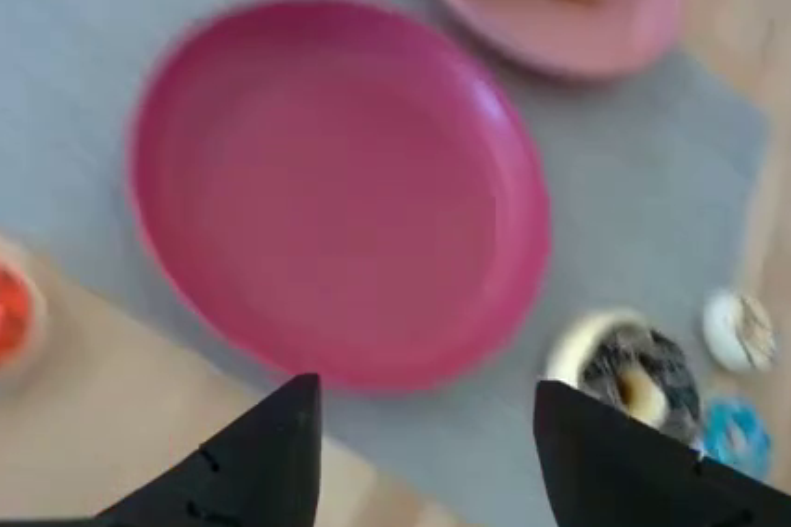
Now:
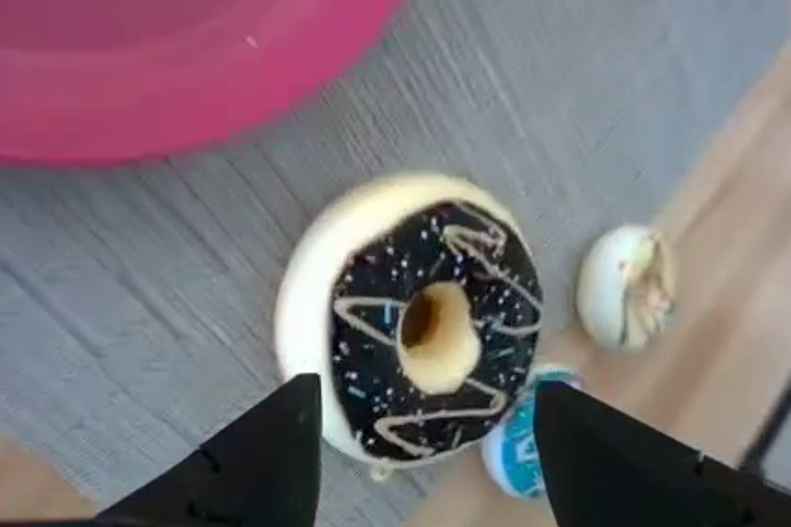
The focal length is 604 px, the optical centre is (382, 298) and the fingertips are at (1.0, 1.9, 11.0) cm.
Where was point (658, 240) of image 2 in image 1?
[742, 297]
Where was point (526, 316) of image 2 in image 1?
[683, 374]
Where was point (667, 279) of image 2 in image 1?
[762, 317]
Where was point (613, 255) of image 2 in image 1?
[716, 315]
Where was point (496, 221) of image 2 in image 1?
[641, 326]
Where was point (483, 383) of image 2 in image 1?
[677, 416]
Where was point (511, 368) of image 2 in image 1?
[689, 406]
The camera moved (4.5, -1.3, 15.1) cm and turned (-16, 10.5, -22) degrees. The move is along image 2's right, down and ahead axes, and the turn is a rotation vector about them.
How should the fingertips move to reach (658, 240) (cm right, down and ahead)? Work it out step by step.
In image 1: (742, 297)
Lens distortion: too large to triangulate
Depth ≈ 23.5 cm
Right of the camera = (x − centre x) × depth ÷ focal length = (658 − 382) × 23.5 ÷ 604 = 10.7 cm
Down from the camera = (y − centre y) × depth ÷ focal length = (240 − 298) × 23.5 ÷ 604 = -2.3 cm
From the fingertips = (right, down, depth) − fingertips = (10.7, -2.3, 23.5) − (1.0, 1.9, 11.0) = (9.7, -4.2, 12.5) cm
Between the fingers? no
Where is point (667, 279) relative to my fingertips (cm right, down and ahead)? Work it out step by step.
In image 1: (762, 317)
Lens distortion: too large to triangulate
Depth ≈ 23.9 cm
Right of the camera = (x − centre x) × depth ÷ focal length = (667 − 382) × 23.9 ÷ 604 = 11.3 cm
Down from the camera = (y − centre y) × depth ÷ focal length = (279 − 298) × 23.9 ÷ 604 = -0.8 cm
From the fingertips = (right, down, depth) − fingertips = (11.3, -0.8, 23.9) − (1.0, 1.9, 11.0) = (10.3, -2.7, 12.9) cm
Between the fingers? no
